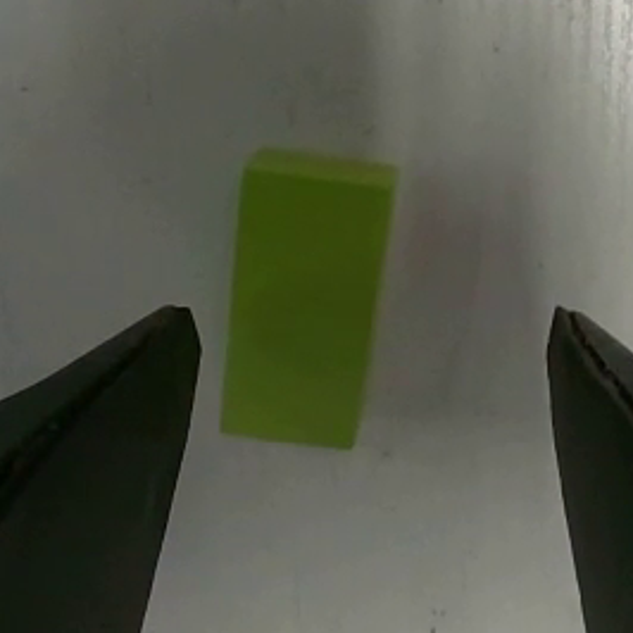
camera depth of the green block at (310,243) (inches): 6
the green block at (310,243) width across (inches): 1
